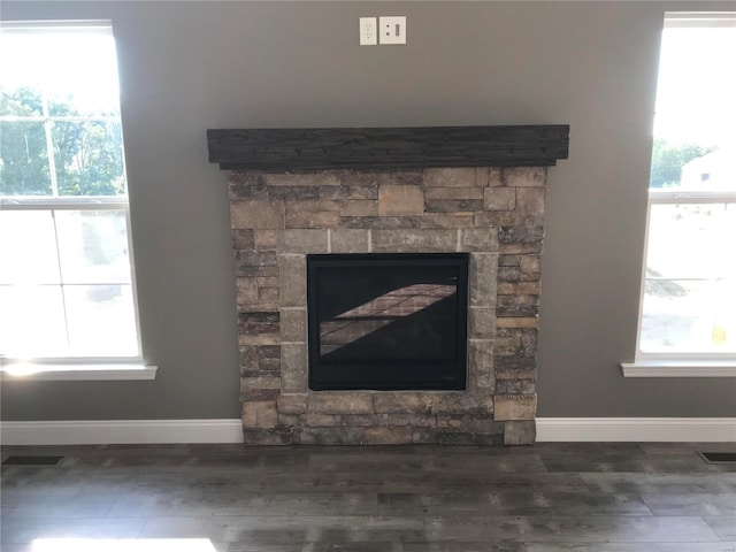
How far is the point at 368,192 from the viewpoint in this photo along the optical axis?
8.27ft

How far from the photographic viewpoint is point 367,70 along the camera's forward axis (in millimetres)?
2477

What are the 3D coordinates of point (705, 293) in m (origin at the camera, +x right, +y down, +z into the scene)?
(1.75, 0.09, 2.73)

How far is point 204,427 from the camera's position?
279 cm

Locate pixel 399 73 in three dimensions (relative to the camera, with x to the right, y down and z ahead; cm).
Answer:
(15, -95, 248)

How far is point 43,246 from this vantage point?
2713mm

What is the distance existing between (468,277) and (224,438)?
5.00 feet

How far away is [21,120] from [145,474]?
1838mm

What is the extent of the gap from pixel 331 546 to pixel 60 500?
1.25 metres

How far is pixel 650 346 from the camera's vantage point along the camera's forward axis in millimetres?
2787

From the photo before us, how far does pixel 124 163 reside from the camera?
2594 millimetres

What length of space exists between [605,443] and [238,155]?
7.69 feet

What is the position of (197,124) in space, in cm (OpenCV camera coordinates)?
(-82, -73, 254)

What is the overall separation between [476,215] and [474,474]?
1217 mm

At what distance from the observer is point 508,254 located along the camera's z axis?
8.46 ft

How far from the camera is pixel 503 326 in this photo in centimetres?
264

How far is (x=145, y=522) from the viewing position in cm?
216

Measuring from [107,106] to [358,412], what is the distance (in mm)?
1976
